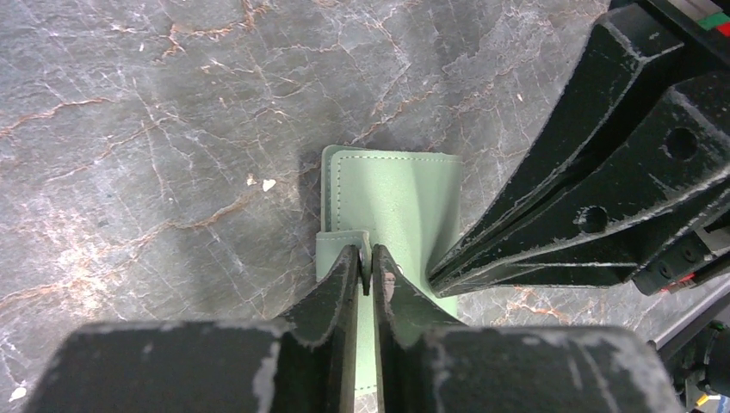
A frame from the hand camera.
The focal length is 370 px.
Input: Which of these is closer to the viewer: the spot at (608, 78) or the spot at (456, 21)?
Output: spot at (608, 78)
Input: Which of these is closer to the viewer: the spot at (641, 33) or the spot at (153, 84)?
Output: spot at (641, 33)
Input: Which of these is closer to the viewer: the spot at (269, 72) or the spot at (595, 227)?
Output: spot at (595, 227)
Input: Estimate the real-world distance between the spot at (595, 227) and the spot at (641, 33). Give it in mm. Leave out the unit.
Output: 53
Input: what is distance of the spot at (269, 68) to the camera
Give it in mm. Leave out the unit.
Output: 158
